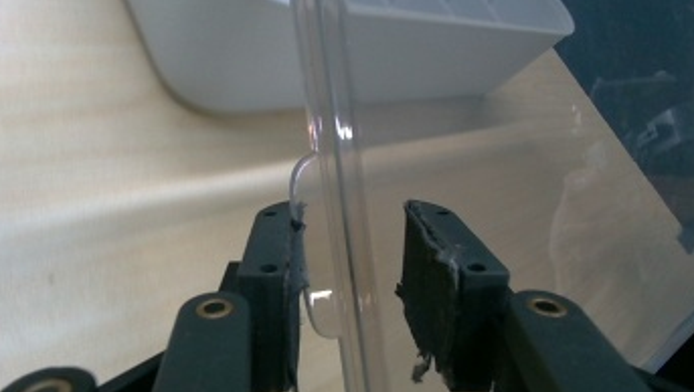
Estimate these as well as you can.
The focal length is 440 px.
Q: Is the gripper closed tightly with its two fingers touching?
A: No, there is a gap between the two fingers.
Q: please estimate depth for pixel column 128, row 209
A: 169 mm
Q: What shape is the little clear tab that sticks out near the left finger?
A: Rounded, like a half oval
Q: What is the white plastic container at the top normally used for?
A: Holding or storing things
